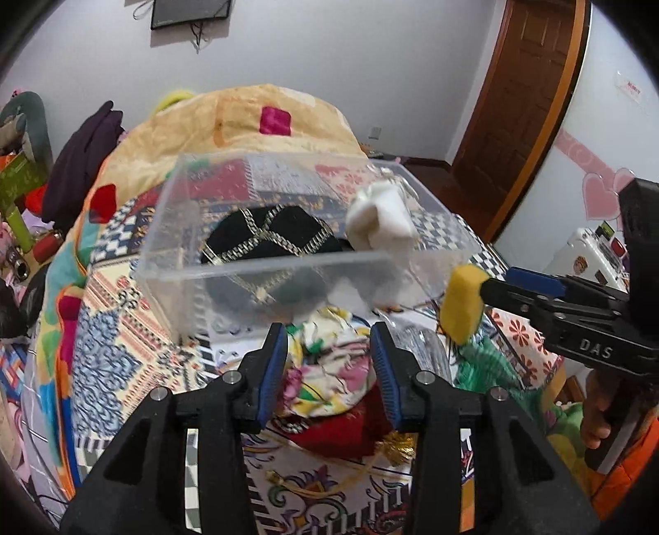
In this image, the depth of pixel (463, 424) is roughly 6.1 centimeters.
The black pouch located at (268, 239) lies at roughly 19.9 centimeters from the camera.
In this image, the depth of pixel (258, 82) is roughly 107.9 centimeters.
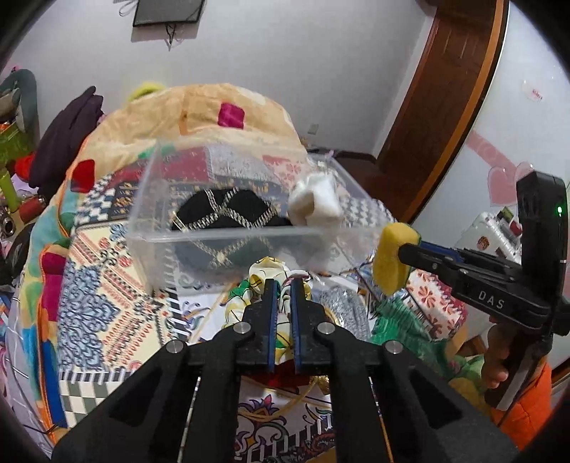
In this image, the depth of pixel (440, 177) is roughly 100.9 centimeters.
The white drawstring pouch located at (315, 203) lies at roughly 18.3 centimeters from the camera.
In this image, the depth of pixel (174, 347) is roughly 6.4 centimeters.
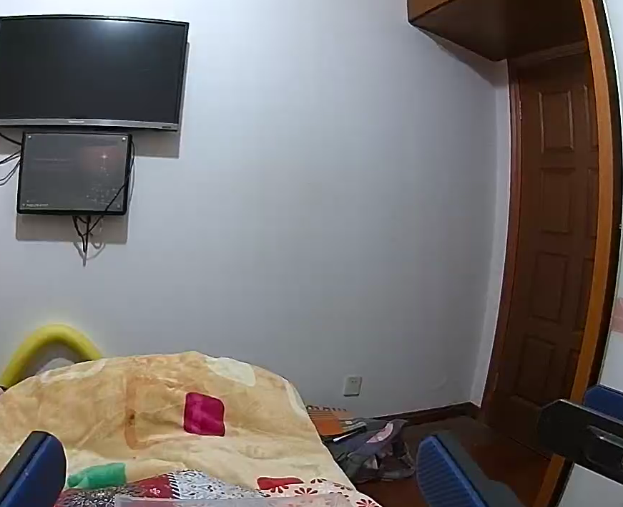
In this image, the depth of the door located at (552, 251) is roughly 195.3 centimeters.
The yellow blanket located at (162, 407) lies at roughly 76.2 centimeters from the camera.
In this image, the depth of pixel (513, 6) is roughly 159.6 centimeters.
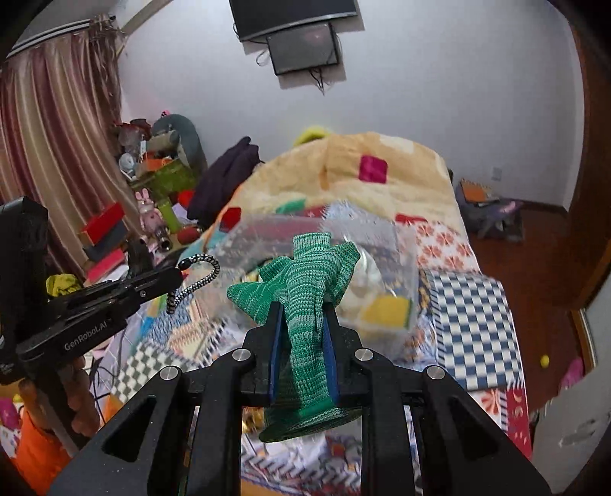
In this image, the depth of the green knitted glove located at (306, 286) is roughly 11.5 centimeters.
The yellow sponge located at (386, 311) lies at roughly 19.4 centimeters from the camera.
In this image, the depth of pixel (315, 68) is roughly 109.3 centimeters.
